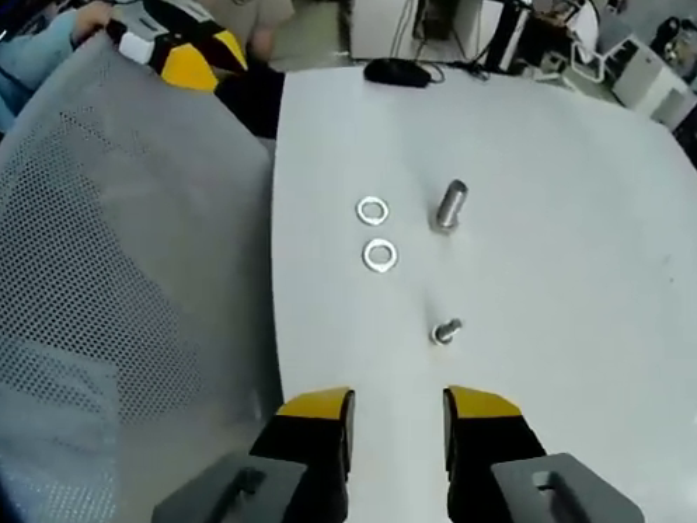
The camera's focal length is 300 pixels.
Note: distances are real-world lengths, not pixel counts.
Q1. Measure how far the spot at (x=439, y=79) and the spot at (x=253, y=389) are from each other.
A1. around 55.1 cm

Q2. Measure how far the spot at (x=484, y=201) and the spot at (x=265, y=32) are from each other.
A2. around 82.1 cm

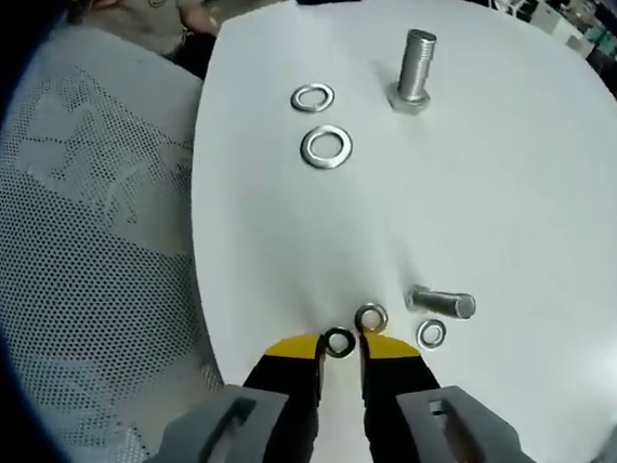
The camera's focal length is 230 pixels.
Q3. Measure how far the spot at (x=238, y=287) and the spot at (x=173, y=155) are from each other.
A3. around 14.8 cm

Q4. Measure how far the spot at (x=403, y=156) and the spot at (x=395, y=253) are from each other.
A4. around 6.9 cm

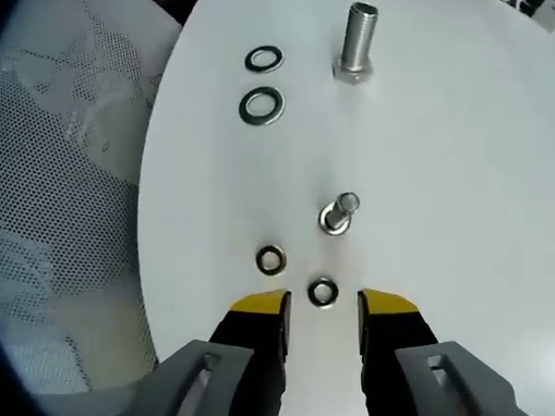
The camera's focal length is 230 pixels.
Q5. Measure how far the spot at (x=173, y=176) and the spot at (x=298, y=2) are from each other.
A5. around 23.9 cm

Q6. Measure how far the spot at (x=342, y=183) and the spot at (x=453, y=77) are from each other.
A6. around 16.6 cm

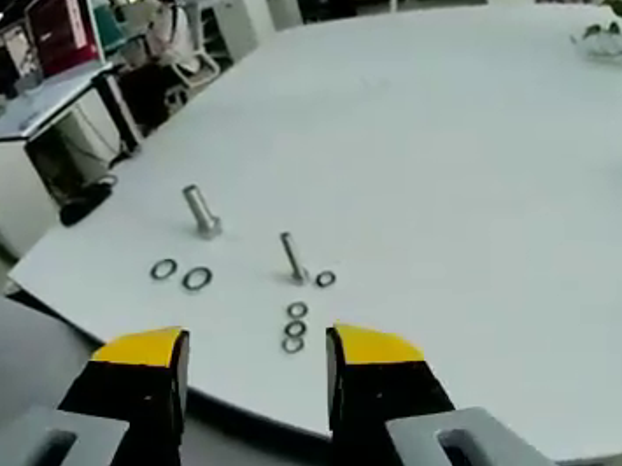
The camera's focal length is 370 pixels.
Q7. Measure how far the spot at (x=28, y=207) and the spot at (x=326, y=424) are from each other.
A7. around 236.1 cm

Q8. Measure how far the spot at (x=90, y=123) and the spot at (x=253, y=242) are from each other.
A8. around 225.4 cm

